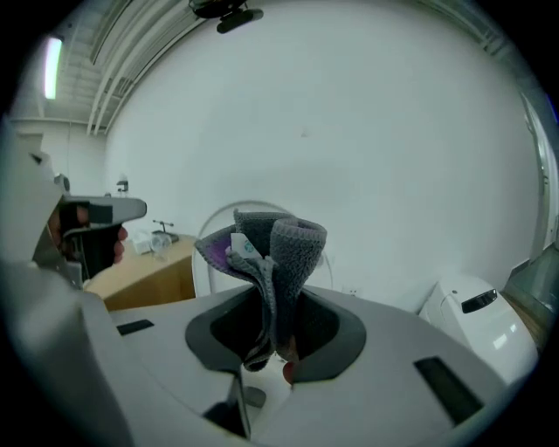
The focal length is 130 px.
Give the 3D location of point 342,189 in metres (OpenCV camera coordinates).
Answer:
(0.212, -0.108, 0.411)

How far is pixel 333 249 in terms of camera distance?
0.449 m

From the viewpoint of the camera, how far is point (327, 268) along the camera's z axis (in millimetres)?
231

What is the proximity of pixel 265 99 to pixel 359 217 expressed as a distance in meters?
0.584

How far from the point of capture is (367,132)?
0.355m

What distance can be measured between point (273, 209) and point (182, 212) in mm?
602

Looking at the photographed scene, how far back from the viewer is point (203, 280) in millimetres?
318

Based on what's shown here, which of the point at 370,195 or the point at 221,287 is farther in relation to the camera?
the point at 370,195

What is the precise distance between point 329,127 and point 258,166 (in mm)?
293

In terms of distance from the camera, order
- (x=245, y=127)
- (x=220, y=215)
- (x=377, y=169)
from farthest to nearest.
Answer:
(x=245, y=127)
(x=377, y=169)
(x=220, y=215)

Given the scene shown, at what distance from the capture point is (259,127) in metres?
0.449

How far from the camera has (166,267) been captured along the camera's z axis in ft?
1.032

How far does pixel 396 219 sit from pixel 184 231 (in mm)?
946

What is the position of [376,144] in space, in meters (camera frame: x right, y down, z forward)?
(0.334, -0.263, 0.354)

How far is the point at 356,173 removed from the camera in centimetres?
39.0

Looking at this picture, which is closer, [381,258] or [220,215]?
[220,215]

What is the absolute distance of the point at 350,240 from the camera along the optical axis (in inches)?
16.92
